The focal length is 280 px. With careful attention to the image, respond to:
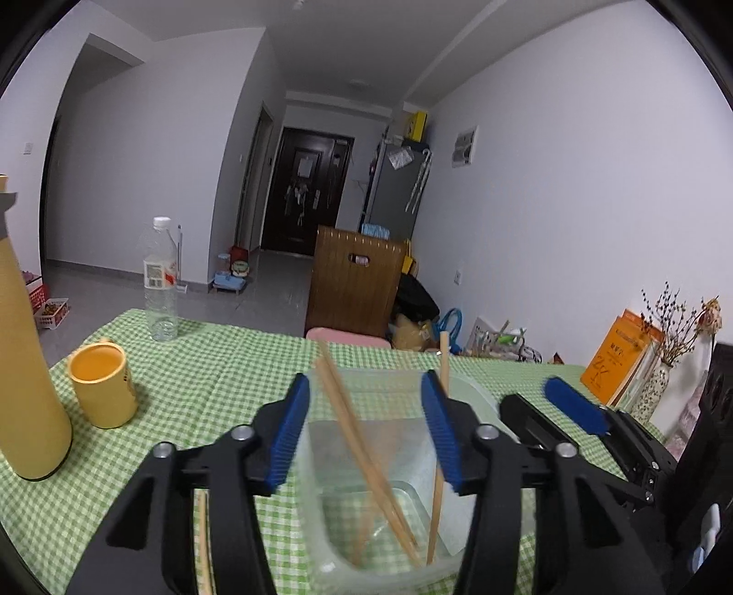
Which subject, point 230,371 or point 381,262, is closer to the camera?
point 230,371

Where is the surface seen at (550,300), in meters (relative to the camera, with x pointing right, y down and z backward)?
(0.817, -0.038, -1.034)

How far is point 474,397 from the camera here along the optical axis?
21.2cm

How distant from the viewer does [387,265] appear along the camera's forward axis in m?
1.217

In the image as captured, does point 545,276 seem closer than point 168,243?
No

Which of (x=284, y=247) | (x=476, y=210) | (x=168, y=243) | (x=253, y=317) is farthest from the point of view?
(x=284, y=247)

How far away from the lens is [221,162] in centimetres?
203.7

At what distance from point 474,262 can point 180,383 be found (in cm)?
174.0

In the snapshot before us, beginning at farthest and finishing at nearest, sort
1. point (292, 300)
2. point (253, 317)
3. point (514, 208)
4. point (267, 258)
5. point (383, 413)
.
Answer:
point (267, 258) > point (292, 300) > point (253, 317) > point (514, 208) > point (383, 413)

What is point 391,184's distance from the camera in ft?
9.082

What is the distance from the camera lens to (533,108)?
108.4cm

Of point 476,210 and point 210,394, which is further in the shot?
point 476,210

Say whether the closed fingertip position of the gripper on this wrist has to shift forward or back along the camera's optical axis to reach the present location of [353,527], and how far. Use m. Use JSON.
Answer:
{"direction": "forward", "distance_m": 0.097}

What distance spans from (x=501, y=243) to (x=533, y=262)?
311mm

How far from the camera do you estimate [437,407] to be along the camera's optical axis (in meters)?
0.104

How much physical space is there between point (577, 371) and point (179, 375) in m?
1.074

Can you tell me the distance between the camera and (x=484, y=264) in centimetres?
160.0

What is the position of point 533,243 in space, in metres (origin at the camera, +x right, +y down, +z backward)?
(0.834, -0.322, -1.182)

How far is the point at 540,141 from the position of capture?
1.079 meters

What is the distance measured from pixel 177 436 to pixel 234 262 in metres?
2.783

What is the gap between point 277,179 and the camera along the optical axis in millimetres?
4121

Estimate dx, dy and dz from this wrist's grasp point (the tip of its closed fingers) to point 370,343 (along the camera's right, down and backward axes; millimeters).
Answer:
(29, 111, -1075)

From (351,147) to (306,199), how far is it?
114.9cm

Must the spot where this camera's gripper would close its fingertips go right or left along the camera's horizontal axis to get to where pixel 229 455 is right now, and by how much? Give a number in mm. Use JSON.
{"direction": "left", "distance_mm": 38}

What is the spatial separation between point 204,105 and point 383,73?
199.6 cm

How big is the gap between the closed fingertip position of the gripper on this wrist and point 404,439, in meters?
0.146

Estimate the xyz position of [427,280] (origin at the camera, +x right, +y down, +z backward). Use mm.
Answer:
(563, -253, -2428)
